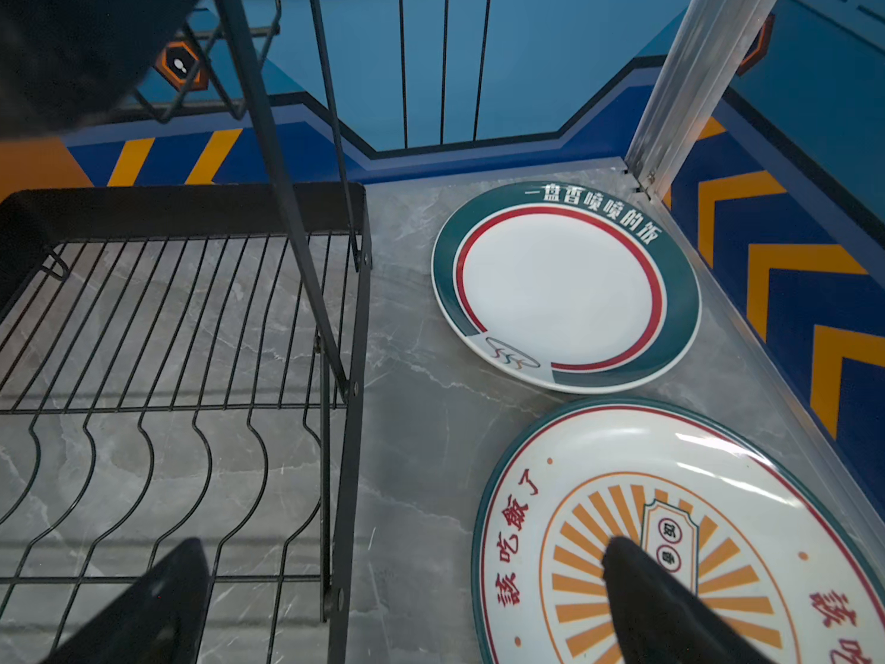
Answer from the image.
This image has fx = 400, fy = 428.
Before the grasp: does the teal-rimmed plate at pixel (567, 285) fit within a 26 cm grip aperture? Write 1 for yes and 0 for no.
1
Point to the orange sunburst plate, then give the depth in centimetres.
(713, 477), 24.0 cm
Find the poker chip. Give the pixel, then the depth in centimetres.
This image doesn't seem to have a poker chip in it.
